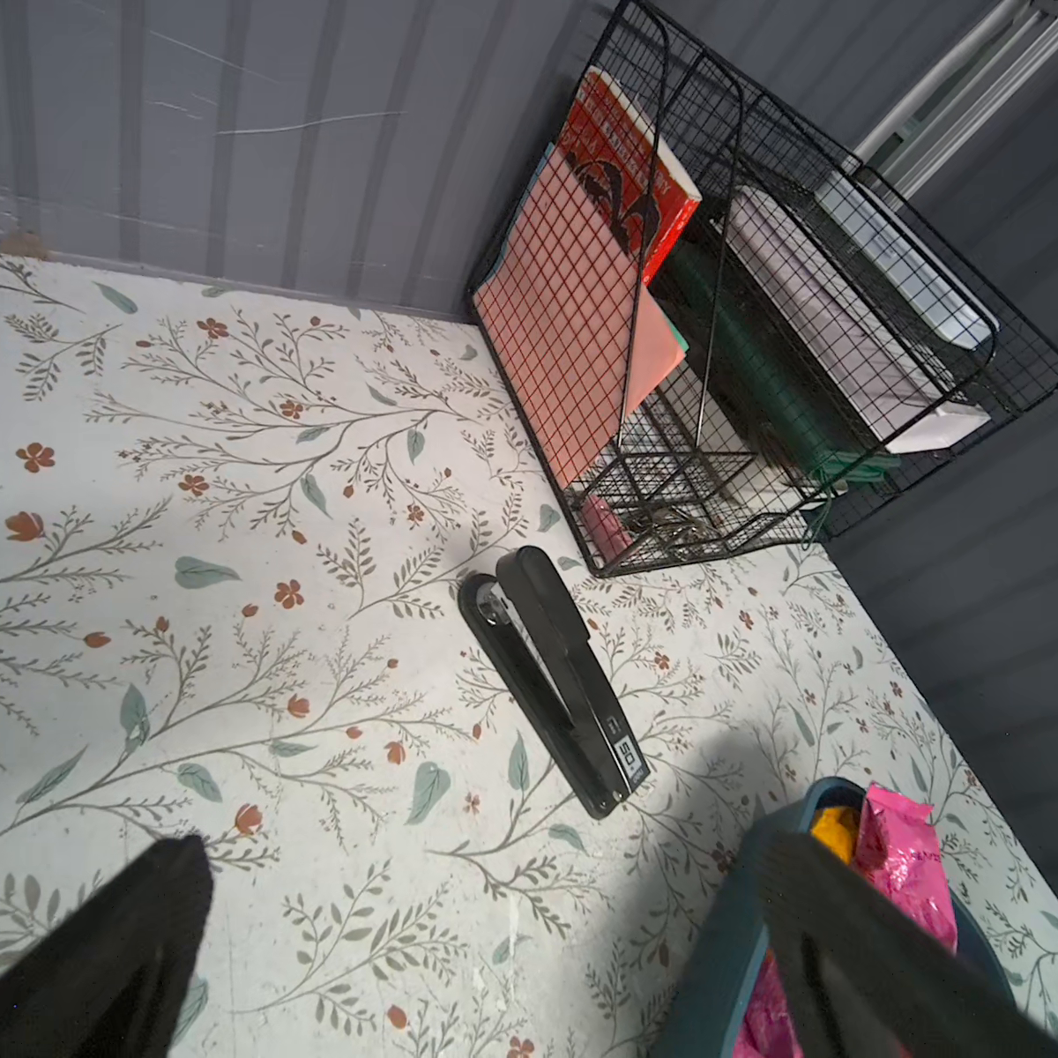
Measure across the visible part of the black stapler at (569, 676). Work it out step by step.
Real size ≈ 5.6 cm
Edge pixels: (520, 704), (598, 661)
Size in the image = √((598 - 520)² + (704 - 661)²) = 89 px
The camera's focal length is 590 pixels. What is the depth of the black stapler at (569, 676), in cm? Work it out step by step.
Distance = focal length × real size / size in the image = 590 × 5.6 / 89 = 37.1 cm
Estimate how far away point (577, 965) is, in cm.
29.9
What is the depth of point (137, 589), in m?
0.30
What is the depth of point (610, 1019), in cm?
29.4
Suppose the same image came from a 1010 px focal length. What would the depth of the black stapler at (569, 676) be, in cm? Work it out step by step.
Distance = focal length × real size / size in the image = 1010 × 5.6 / 89 = 63.6 cm
